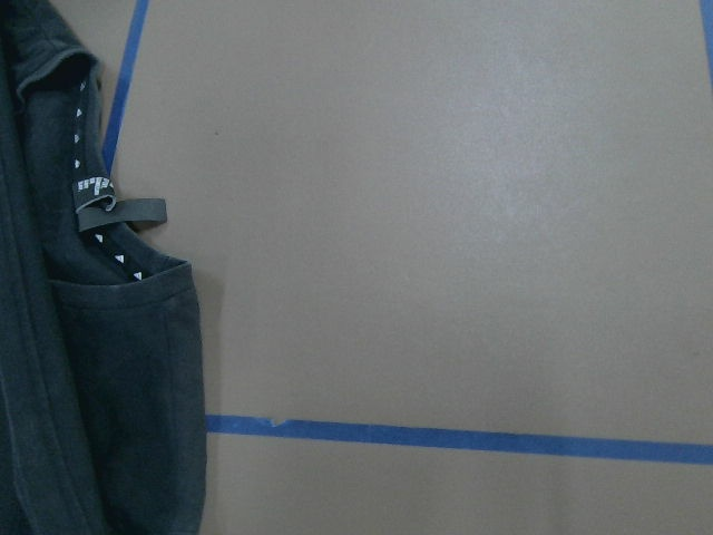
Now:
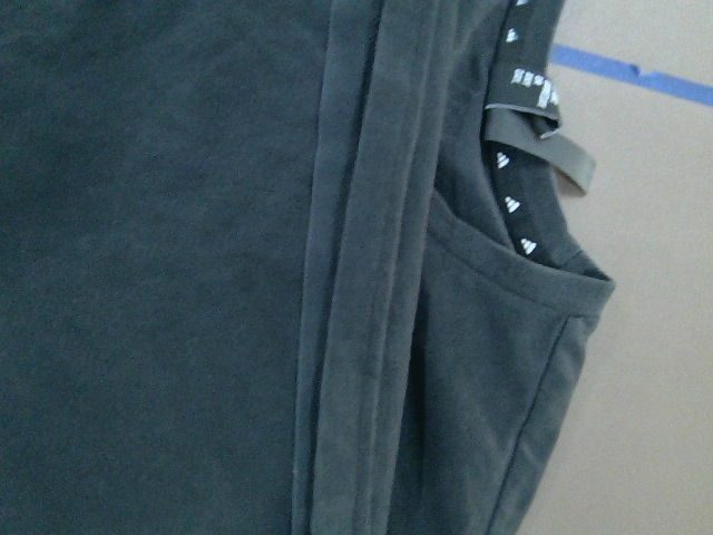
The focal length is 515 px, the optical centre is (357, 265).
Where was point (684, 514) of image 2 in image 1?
out of view
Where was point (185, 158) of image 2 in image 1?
out of view
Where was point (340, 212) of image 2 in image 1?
out of view
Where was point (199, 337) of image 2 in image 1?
out of view
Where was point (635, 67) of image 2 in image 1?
[268, 420]
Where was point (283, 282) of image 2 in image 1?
out of view
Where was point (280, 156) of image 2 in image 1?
out of view
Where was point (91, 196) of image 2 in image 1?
out of view
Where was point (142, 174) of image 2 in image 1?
out of view
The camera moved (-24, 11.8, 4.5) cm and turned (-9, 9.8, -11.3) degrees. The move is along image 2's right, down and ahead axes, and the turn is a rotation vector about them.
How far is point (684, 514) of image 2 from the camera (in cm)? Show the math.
Match in image 1: out of view, so can't triangulate
Depth by eye ≈ 21.2 cm
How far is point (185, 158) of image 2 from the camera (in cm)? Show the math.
Match in image 1: out of view, so can't triangulate
Depth by eye ≈ 19.8 cm
